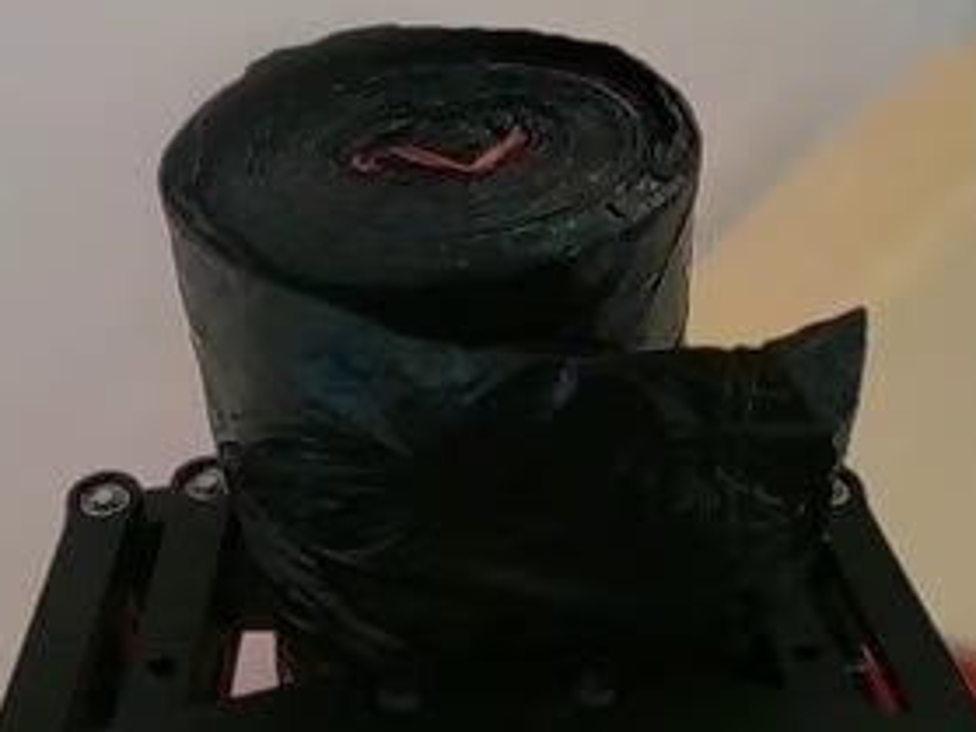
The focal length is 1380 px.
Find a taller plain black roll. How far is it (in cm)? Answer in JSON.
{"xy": [428, 225], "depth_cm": 11.7}
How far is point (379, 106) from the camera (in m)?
0.13
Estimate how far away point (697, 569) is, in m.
0.12
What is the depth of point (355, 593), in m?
0.12
